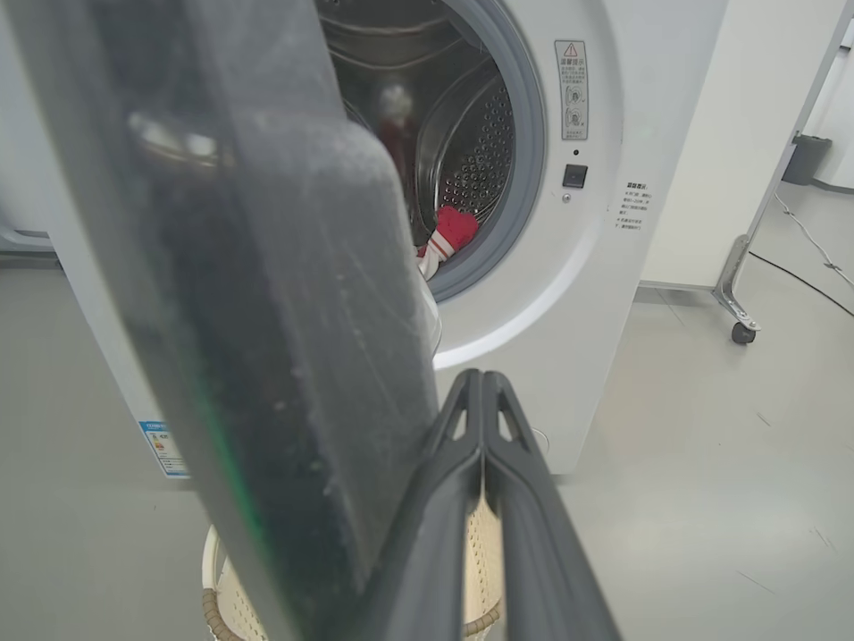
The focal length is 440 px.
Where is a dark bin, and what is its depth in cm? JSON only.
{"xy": [813, 146], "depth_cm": 271.2}
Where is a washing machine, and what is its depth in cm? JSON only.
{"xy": [519, 94], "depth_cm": 36.8}
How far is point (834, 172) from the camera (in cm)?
278.4
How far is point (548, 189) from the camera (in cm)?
42.4
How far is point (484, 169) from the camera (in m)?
0.463
